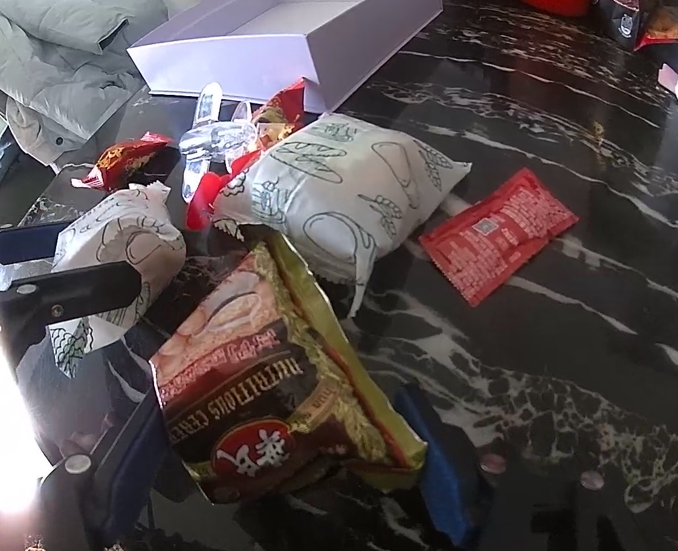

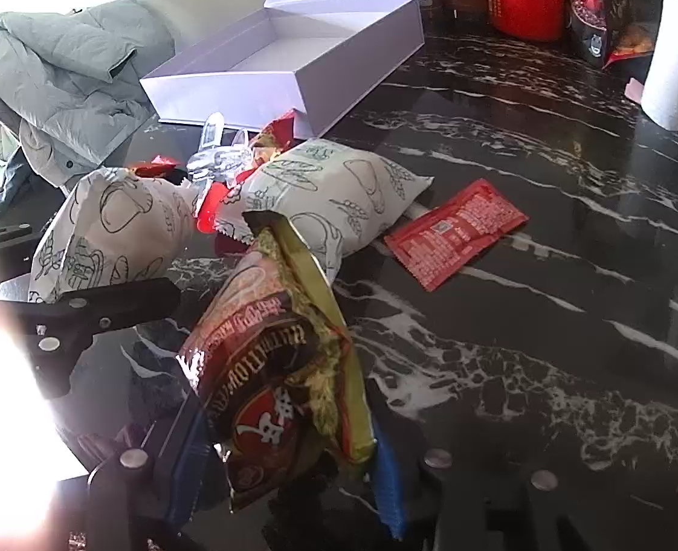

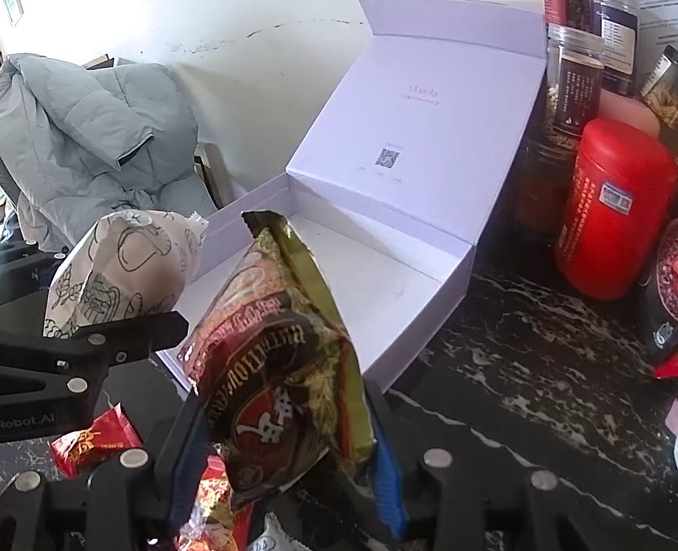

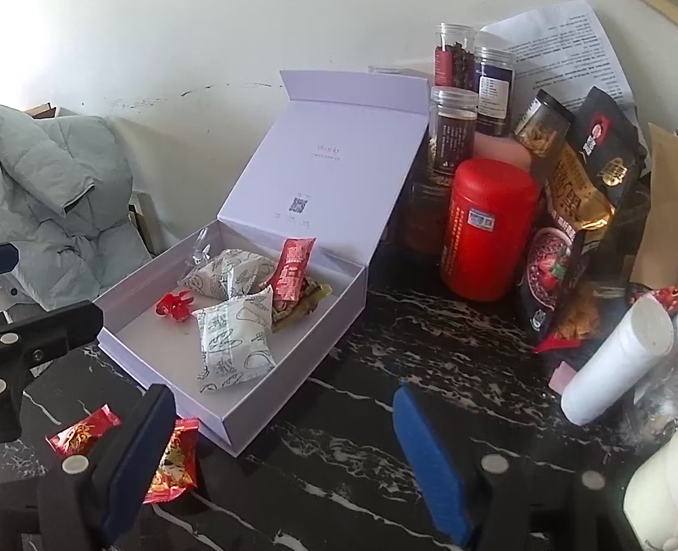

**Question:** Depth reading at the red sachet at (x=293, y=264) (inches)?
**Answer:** 15.0 inches.

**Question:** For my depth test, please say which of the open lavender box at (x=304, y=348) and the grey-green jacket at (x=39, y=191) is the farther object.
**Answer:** The grey-green jacket.

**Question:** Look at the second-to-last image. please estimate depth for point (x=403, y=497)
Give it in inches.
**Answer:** 2.7 inches.

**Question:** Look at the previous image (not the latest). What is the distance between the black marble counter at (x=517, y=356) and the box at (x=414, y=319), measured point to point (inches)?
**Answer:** 4.3 inches.

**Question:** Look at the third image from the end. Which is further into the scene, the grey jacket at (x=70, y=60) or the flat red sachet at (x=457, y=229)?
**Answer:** The grey jacket.

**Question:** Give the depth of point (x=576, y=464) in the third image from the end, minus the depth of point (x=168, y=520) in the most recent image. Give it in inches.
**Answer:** -4.2 inches.

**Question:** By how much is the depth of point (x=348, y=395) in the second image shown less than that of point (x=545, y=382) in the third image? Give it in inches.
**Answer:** 6.2 inches.

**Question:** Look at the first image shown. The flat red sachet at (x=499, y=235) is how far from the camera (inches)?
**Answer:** 5.9 inches.

